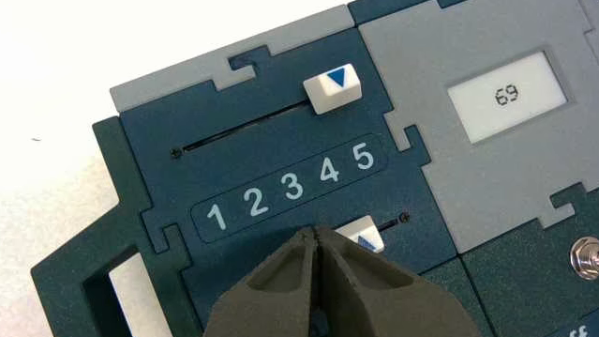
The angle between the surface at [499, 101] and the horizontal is 1 degree.
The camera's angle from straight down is 11 degrees.
